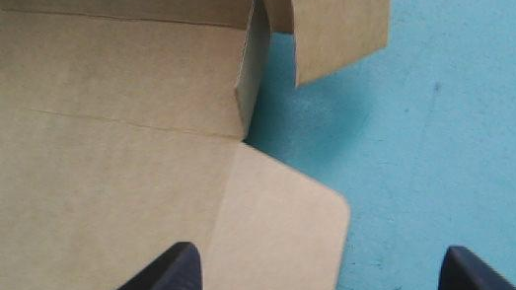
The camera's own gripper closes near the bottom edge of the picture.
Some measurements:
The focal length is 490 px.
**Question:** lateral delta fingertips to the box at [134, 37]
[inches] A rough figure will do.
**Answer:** Left: 7 in.

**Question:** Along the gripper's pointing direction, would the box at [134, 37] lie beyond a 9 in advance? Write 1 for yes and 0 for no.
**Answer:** 1

